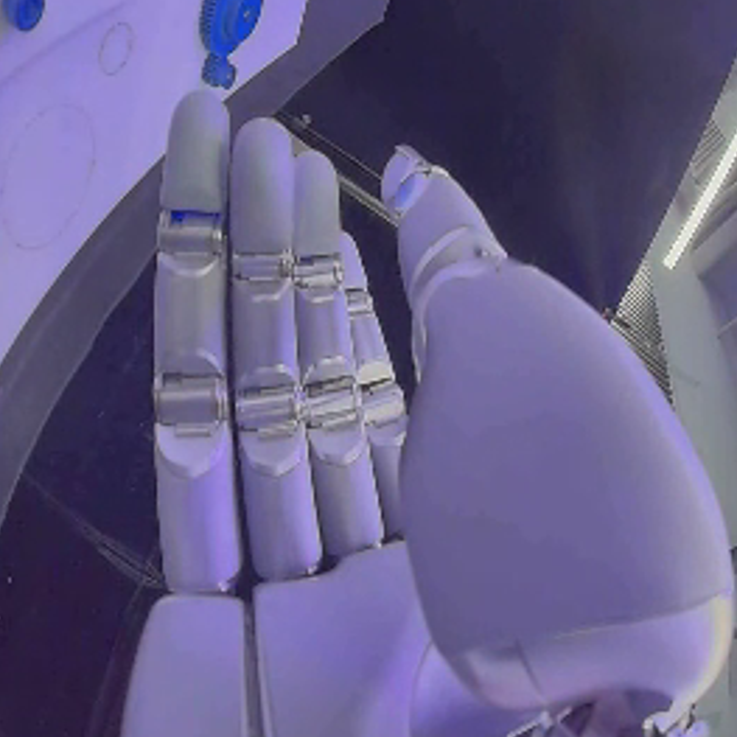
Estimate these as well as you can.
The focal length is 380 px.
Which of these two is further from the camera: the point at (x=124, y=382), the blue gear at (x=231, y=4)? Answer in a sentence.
For the point at (x=124, y=382) versus the blue gear at (x=231, y=4), the deeper object is the point at (x=124, y=382).
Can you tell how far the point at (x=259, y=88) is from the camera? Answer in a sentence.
Seen from the camera, the point at (x=259, y=88) lies at a depth of 34.5 cm.
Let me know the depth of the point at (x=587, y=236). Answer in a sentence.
From where the picture was taken, the point at (x=587, y=236) is about 111.2 cm away.
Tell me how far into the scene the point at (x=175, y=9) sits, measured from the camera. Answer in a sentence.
Along the camera's viewing axis, the point at (x=175, y=9) is 17.6 cm out.
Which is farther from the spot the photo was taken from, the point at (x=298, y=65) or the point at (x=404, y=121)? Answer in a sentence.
Looking at the point at (x=298, y=65) and the point at (x=404, y=121), the one further back is the point at (x=404, y=121).
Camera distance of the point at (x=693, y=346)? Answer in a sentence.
The camera sees the point at (x=693, y=346) at a depth of 193.4 cm.
